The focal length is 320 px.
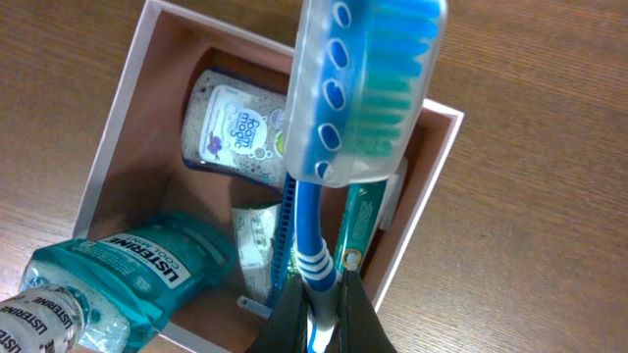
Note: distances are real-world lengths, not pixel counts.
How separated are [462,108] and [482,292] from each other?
0.492 ft

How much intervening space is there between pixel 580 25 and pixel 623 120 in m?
0.078

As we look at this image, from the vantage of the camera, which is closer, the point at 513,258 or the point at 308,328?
the point at 308,328

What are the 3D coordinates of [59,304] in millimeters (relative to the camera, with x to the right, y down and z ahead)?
(-113, 58, 141)

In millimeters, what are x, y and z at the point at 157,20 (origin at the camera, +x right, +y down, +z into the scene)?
(-96, -97, 197)

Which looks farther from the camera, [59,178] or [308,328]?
[59,178]

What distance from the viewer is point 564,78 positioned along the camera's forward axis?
0.789 ft

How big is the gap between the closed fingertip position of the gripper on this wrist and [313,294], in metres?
0.013

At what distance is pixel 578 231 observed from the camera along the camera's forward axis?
0.244 metres

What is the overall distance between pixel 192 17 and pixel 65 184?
22.9 cm

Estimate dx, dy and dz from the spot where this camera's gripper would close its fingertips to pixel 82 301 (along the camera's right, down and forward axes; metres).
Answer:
(-0.110, 0.026, 0.057)

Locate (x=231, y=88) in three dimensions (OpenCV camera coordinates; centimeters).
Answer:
(-5.8, -6.3, 23.1)

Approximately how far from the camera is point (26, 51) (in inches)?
12.07

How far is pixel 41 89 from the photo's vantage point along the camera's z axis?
306 mm

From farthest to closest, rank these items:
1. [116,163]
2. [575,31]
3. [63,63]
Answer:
[63,63], [575,31], [116,163]

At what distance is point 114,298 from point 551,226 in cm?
30.1

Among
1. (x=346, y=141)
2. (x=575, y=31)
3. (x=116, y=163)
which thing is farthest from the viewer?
(x=575, y=31)

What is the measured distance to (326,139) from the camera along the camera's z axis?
0.068m

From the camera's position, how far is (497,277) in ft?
0.834

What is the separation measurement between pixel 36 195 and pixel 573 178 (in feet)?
1.574

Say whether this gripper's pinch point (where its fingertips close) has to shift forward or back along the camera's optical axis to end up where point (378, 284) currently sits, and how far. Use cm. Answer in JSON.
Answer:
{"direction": "forward", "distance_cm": 9.1}

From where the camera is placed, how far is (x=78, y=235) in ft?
0.694

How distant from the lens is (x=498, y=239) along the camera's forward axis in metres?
0.253

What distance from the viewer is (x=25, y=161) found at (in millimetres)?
312

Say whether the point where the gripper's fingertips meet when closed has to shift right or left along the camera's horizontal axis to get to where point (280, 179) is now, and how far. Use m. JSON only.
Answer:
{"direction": "left", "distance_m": 0.022}

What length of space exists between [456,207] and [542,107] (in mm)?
100
